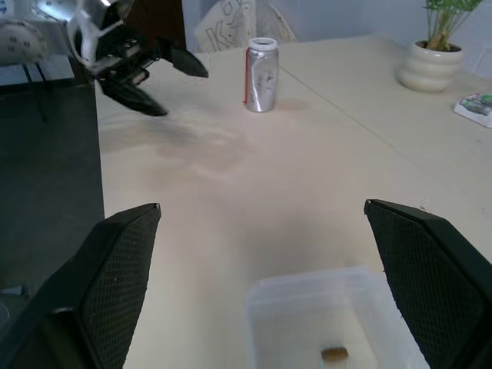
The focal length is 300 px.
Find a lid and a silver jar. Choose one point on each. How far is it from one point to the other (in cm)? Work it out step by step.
Lid: at (440, 277), depth ≈ 6.6 cm
Silver jar: at (262, 53), depth ≈ 45.1 cm
Offset across the image ≈ 21.3 cm
Depth offset = 45.1 − 6.6 = 38.5 cm
Straight-line distance = √(offset across the image² + depth offset²) = √(21.3² + 38.5²) = 44.0 cm
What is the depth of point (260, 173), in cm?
38.8
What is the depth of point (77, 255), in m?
0.066
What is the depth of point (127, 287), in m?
0.073
